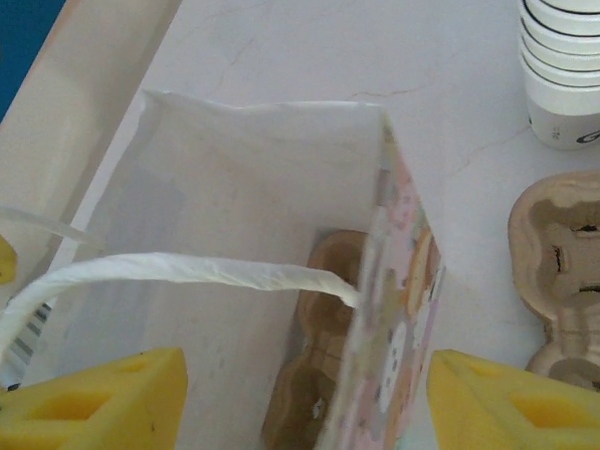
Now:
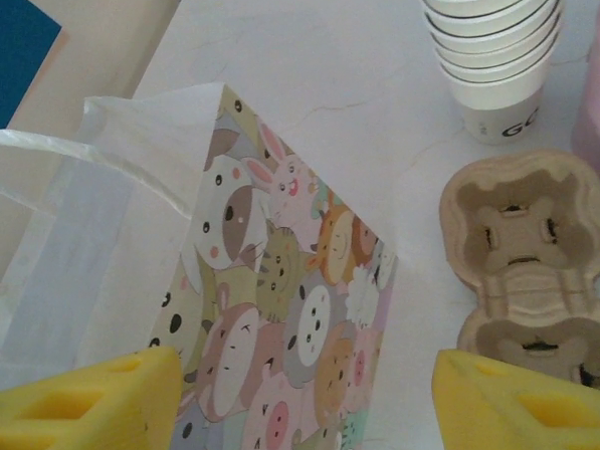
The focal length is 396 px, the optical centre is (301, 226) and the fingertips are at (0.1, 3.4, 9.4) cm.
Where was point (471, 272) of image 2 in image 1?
[545, 302]
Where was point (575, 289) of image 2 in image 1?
out of view
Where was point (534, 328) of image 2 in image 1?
out of view
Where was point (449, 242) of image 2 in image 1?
[521, 265]
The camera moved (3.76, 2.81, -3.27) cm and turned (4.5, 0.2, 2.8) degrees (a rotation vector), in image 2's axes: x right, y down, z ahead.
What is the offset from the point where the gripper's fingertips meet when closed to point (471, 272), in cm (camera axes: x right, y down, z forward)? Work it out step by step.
Same point in image 1: (545, 302)
Lens distortion: small
With the camera's turn undone = (545, 302) rotated by (-4.5, -0.2, -2.8) degrees = (552, 322)
Disparity in x = 552 - 471 = 81 px
Pixels from centre = 552 - 301 = 251 px
Depth = (focal length * move right - pixels from centre * move ahead) / disparity = (396 * 3.76 - 251 * (-3.27)) / 81 = (1488.96 - (-820.77)) / 81 = 2309.73 / 81 = 28.5 cm
Right of the camera = (x - centre x) * depth / focal length = (471 - 301) * 28.5 / 396 = 12.2 cm
Down from the camera = (y - centre y) * depth / focal length = (272 - 226) * 28.5 / 396 = 3.3 cm
From the fingertips = (right, down, depth) - fingertips = (12.2, 3.3, 28.5) - (0.1, 3.4, 9.4) = (12.1, -0.1, 19.1) cm
Between the fingers? no
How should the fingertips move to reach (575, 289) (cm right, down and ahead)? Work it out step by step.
Same point in image 1: out of view, so can't triangulate
Depth by eye: about 25.0 cm
Right of the camera: about 17.5 cm
Down from the camera: about 4.1 cm
From the fingertips = (right, down, depth) - fingertips = (17.5, 4.1, 25.0) - (0.1, 3.4, 9.4) = (17.4, 0.7, 15.6) cm
Between the fingers? no
